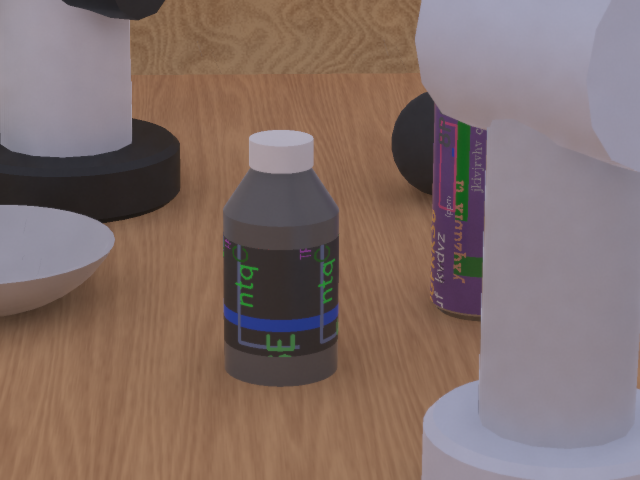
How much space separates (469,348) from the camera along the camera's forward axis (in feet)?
3.311

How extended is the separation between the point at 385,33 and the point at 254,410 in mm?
783

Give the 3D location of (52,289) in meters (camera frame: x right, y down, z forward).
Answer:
(-0.135, 0.025, 1.027)

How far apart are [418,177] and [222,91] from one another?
322 millimetres

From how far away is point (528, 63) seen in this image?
0.750m

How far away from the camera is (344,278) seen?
3.643 feet

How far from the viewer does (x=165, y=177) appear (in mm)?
1226

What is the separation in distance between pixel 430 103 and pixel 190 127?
0.244 m

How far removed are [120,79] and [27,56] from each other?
58 mm

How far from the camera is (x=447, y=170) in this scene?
3.372 ft

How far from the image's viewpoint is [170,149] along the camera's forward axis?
1.235m

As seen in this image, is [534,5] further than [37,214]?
No

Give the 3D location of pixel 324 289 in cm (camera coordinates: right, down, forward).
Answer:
(0.2, 2.3, 95.4)

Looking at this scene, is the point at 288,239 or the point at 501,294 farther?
the point at 288,239

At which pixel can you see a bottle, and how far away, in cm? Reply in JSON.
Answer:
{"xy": [281, 267], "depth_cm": 94.1}

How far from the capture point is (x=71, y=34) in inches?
46.87

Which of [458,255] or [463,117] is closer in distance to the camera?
[463,117]

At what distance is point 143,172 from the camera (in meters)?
1.207
